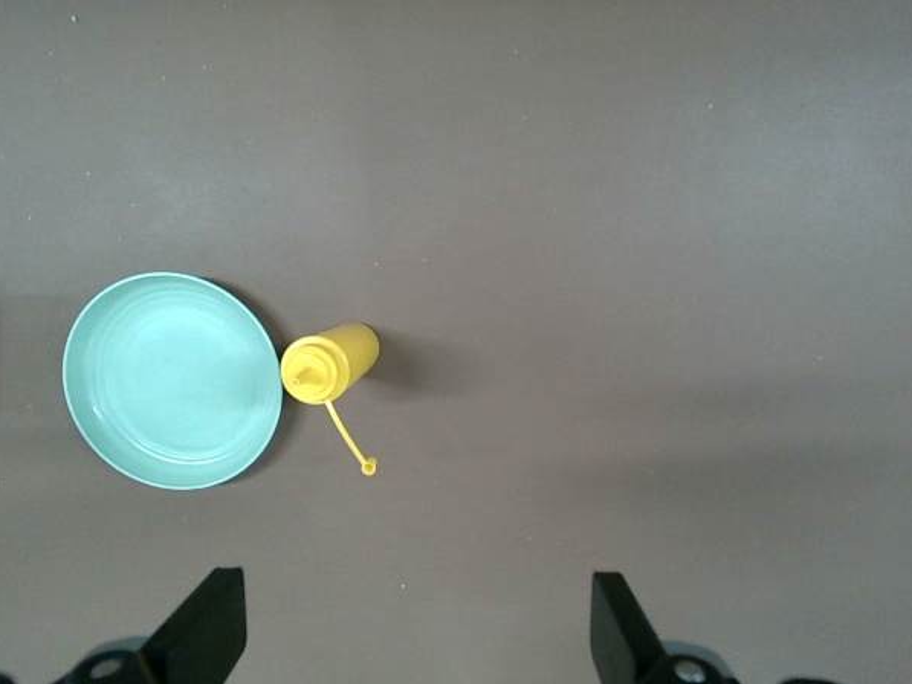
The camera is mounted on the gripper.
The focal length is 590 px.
fingertip-to-yellow squeeze bottle lateral offset (centimeters; use signs: + is right): -7.1
Image up/down needed from the gripper axis for the yellow squeeze bottle: up
